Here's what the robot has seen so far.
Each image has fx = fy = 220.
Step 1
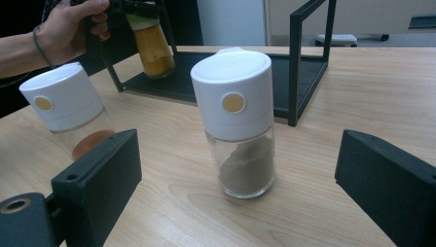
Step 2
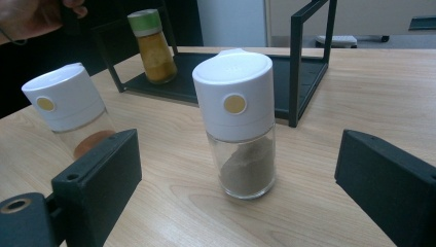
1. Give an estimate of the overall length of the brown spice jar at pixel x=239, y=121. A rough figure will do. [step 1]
Best guess, 5 inches.
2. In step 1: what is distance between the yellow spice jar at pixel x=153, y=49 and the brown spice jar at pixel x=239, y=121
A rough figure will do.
Estimated: 13 inches.
